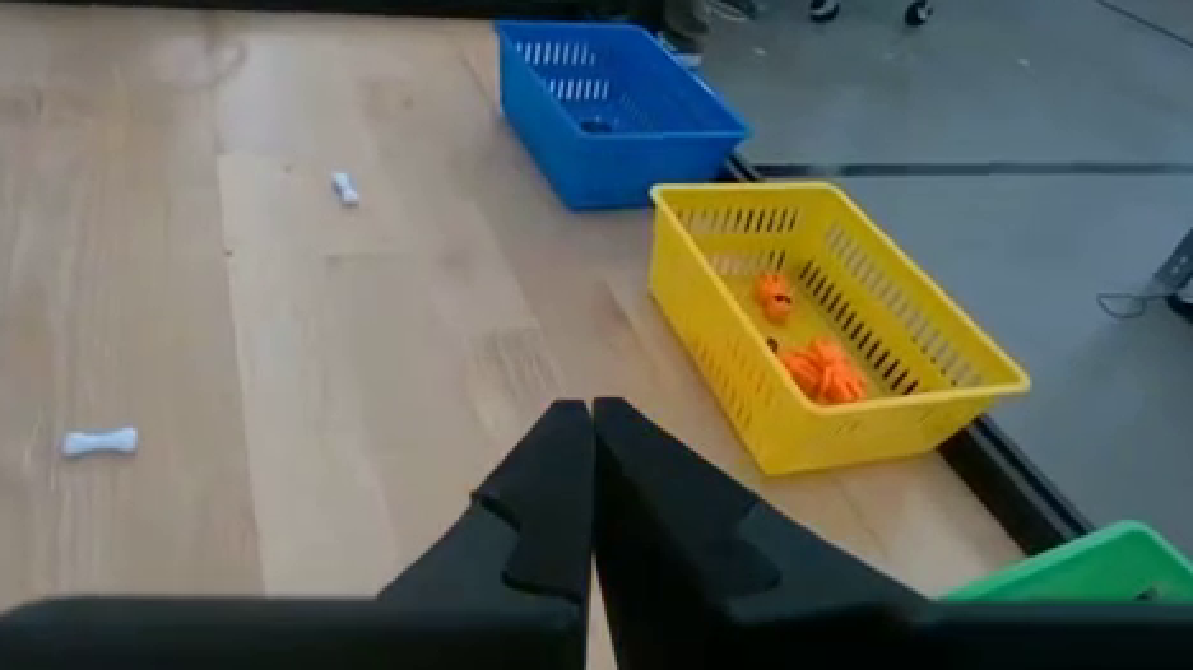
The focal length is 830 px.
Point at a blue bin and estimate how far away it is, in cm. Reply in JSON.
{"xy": [577, 82], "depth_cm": 58.6}
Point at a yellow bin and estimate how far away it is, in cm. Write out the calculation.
Location: (735, 233)
Endpoints: (747, 185), (912, 454)
Size in pixels = sqrt((912 - 747)^2 + (454 - 185)^2) = 316 px
Actual size ≈ 15.3 cm
Depth = focal length * actual size / size in pixels = 830 * 15.3 / 316 = 40.2 cm
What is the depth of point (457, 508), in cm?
31.4
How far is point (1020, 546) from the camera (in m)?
0.343
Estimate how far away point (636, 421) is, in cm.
9.5
